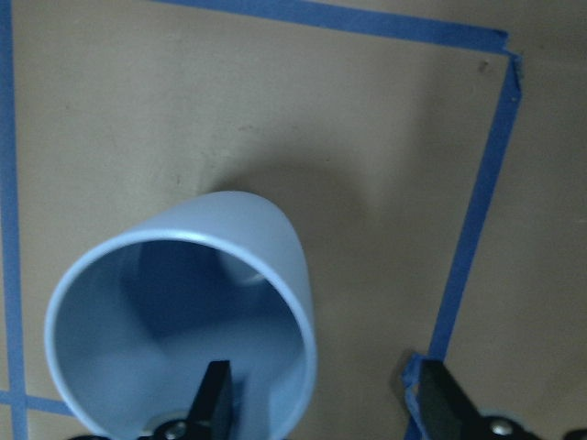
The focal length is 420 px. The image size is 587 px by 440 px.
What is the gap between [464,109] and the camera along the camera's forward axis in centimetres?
19.6

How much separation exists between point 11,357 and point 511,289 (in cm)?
28.6

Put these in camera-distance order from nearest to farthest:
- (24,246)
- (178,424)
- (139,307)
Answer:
(178,424) → (139,307) → (24,246)

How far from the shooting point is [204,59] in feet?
0.645

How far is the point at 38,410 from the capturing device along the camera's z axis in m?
0.261

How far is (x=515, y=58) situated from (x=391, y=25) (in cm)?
5.7

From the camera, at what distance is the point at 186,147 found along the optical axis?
209mm

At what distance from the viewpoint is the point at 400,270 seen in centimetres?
22.1

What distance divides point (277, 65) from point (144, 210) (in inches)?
3.91

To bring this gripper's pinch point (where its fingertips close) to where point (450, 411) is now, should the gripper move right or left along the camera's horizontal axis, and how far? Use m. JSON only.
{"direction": "right", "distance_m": 0.031}

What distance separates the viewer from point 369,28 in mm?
189

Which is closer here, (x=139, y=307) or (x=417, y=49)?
(x=139, y=307)

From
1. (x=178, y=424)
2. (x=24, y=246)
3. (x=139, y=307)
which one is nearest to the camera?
(x=178, y=424)

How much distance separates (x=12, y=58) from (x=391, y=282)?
217mm

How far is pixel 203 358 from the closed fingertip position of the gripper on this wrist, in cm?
5.1

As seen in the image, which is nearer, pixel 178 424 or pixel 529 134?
pixel 178 424

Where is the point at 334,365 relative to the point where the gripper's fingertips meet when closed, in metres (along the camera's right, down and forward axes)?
(0.009, 0.024, 0.079)

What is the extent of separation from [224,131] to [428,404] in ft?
0.479

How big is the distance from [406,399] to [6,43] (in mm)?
276

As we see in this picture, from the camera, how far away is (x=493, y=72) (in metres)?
0.191

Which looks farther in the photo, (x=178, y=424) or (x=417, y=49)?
(x=417, y=49)

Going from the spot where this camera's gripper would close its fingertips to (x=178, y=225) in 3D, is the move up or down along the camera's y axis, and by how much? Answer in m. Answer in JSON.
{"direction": "up", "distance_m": 0.057}

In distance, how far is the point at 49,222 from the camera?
22.5 cm

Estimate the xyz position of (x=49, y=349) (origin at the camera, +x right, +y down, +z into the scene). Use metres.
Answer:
(-0.071, 0.038, 0.122)

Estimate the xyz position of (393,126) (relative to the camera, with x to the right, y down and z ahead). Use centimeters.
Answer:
(4.5, -4.4, 20.0)

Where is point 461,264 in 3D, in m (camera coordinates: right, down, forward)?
(0.084, 0.023, 0.218)

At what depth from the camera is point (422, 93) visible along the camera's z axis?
19.5 cm
